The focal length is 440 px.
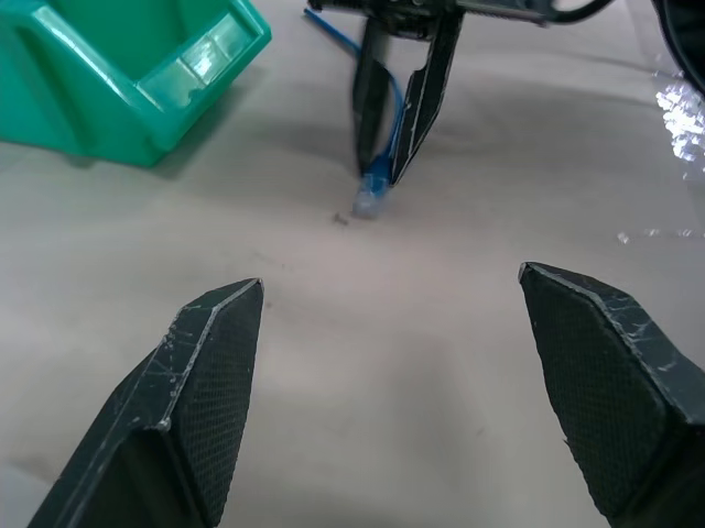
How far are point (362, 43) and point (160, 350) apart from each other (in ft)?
0.56

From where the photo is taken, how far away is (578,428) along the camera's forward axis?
0.08m

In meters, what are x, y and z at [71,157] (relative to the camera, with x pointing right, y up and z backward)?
(-0.142, 0.054, -0.217)

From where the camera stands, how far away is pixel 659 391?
5.8 cm

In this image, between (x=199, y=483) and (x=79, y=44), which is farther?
(x=79, y=44)

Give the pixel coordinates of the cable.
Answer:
[371, 188]

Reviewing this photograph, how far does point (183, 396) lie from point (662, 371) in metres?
0.07

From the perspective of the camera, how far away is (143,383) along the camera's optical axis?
0.202 ft

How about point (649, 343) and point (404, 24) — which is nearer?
point (649, 343)

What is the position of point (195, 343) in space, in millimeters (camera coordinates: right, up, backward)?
(-24, -12, -67)

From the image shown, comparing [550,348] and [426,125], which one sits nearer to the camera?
[550,348]

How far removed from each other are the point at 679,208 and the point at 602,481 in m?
0.18

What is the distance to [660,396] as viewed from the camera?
0.190 ft

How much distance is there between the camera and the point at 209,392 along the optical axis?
0.223 ft

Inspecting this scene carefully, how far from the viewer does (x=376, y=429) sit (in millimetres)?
122

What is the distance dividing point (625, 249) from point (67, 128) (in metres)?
0.24

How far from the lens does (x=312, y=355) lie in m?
0.14

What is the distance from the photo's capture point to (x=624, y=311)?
0.230ft
